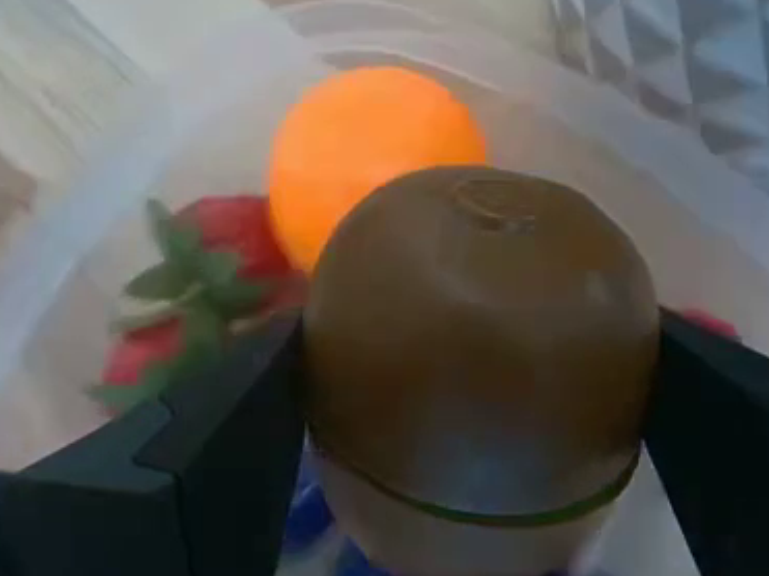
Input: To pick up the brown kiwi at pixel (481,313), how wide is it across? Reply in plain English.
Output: Close to 4.7 centimeters.
